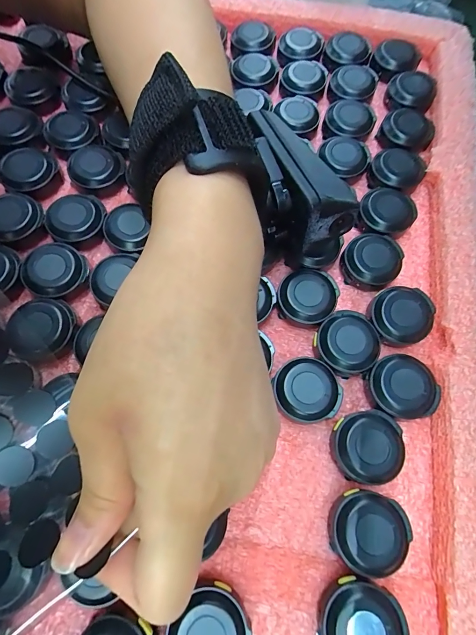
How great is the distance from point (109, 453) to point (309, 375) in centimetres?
9.0

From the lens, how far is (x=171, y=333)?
0.093 meters

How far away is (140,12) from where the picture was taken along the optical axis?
16.8 centimetres

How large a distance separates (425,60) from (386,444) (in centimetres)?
25.8

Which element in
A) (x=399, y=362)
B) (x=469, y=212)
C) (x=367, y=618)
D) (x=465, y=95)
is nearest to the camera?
(x=367, y=618)

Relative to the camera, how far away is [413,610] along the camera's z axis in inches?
5.25

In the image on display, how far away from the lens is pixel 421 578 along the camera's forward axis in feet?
0.450

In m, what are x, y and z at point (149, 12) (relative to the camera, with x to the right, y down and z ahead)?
(-0.043, -0.148, 0.167)

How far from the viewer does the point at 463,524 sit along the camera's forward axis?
0.134 m

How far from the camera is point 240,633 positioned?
0.403 feet

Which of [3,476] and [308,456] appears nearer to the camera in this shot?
[3,476]

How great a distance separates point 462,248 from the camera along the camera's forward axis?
177 millimetres

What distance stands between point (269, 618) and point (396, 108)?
271mm

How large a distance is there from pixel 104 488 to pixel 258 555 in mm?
77

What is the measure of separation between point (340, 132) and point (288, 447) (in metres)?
0.181

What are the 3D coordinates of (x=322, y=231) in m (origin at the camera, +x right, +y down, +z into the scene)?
(0.037, -0.038, 0.151)

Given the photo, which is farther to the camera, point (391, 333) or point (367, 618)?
point (391, 333)

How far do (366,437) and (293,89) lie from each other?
0.689 feet

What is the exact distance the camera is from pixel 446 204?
0.185m

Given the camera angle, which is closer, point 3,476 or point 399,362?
point 3,476

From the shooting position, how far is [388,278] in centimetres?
17.3

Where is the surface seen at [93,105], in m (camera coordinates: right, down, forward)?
(-0.087, -0.127, 0.206)

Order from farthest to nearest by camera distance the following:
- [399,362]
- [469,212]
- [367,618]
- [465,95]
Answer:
[465,95] > [469,212] > [399,362] > [367,618]
